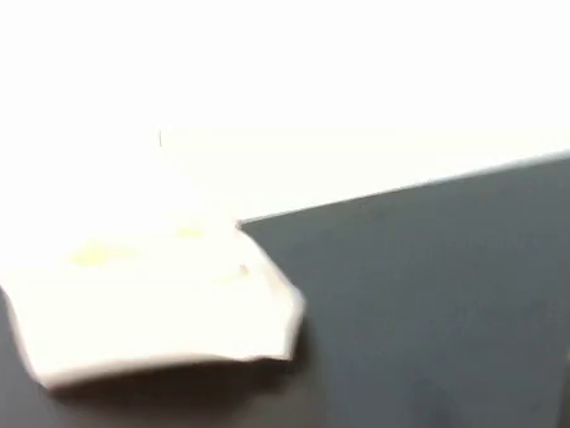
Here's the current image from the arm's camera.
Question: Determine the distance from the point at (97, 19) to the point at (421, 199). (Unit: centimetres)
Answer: Measured in 3D, the distance from the point at (97, 19) to the point at (421, 199) is 27.7cm.

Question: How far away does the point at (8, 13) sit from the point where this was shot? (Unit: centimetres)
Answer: The camera is separated from the point at (8, 13) by 59.7cm.

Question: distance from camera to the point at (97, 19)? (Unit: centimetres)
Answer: The point at (97, 19) sits 58.7cm from the camera.

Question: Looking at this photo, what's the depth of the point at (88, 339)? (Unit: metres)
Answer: The distance between the lens and the point at (88, 339) is 0.513m.

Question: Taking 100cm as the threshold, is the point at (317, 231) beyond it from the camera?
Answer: no

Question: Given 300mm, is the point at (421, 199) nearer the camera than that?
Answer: no

